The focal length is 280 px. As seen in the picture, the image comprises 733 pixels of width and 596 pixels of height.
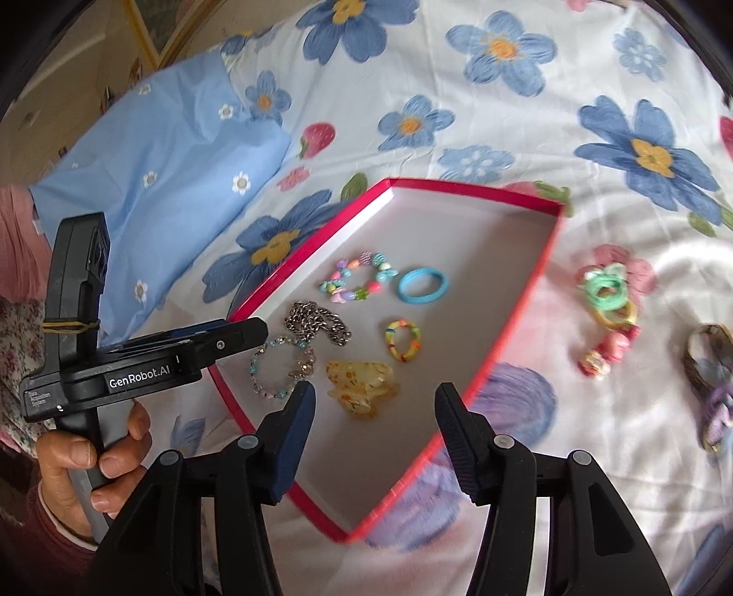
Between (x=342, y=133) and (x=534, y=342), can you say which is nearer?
(x=534, y=342)

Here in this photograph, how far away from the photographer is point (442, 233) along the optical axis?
0.839 feet

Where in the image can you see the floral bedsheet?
[596,60]

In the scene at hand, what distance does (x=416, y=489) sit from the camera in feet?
0.44

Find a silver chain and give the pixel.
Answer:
[316,323]

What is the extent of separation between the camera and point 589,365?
0.14 metres

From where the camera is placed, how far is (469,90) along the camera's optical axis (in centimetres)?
34.1

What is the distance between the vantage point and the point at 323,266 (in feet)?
0.94

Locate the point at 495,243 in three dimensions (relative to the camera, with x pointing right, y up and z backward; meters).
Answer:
(0.107, 0.061, -0.222)

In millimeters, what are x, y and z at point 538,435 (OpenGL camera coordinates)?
(92, -67, -126)

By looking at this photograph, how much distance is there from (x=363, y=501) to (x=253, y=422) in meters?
0.11

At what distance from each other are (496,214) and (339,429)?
0.23 meters

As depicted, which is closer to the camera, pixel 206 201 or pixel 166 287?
pixel 166 287

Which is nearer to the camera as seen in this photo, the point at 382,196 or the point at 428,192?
the point at 428,192

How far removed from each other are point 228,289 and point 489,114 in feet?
1.64

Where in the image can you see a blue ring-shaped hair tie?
(423, 285)

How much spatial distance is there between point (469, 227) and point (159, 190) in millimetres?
695

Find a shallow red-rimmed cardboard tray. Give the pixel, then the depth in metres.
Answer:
(545,257), 0.161 metres

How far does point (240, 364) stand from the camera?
9.37 inches

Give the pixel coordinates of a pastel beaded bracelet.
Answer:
(355, 278)

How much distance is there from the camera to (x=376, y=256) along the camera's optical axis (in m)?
0.25

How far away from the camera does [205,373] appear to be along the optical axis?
271mm
